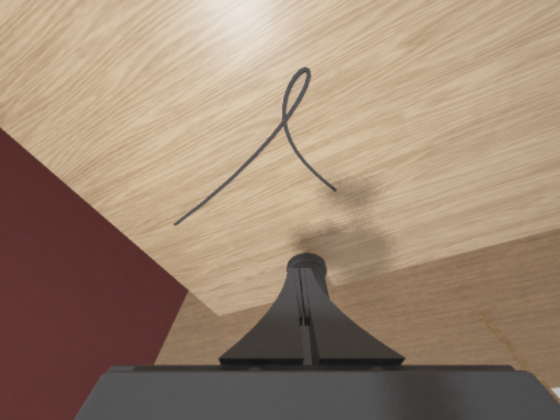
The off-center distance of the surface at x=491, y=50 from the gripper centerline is 9.7 inches right.
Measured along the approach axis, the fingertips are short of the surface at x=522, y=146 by 9.1 inches.
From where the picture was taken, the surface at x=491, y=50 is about 9.3 inches away.
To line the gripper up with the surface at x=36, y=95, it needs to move 13.9 inches left.
